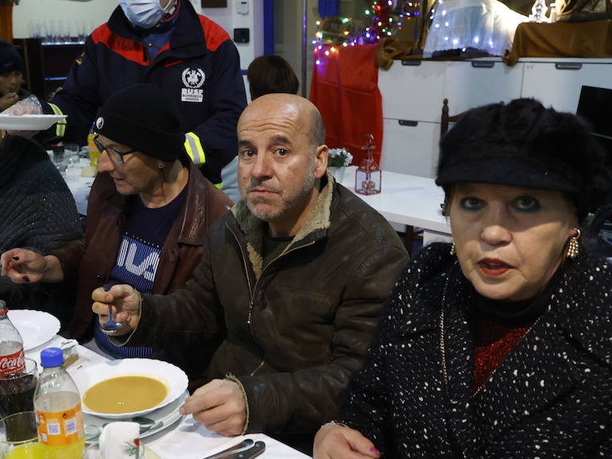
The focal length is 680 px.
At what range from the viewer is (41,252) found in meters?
2.75

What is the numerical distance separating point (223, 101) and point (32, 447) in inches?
99.0

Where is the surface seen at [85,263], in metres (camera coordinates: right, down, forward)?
(-0.90, 0.14, 2.69)

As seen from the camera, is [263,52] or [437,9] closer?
[437,9]

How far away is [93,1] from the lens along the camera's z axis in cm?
665

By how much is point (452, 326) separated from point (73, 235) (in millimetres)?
1978

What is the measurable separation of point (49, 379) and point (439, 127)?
5220 mm

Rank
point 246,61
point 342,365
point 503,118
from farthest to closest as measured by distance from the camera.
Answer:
1. point 246,61
2. point 342,365
3. point 503,118

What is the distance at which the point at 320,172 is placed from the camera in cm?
208

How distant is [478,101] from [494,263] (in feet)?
16.7

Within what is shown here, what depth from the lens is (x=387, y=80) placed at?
6.53 m

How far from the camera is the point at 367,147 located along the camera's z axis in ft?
13.1

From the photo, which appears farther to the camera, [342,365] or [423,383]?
[342,365]

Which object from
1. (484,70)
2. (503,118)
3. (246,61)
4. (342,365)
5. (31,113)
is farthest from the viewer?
(246,61)

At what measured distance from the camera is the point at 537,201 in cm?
126

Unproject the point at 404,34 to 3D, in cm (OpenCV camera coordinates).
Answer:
(94, -188, 683)

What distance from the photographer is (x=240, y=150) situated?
2.07m

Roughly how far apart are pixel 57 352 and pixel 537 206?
0.93 metres

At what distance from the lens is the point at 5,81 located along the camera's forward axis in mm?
4593

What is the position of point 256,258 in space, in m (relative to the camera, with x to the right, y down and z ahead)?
(-0.15, 0.09, 2.06)

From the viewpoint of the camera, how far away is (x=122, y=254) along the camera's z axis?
262 centimetres

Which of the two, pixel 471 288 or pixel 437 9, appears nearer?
pixel 471 288

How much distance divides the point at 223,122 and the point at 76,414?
2.33 metres
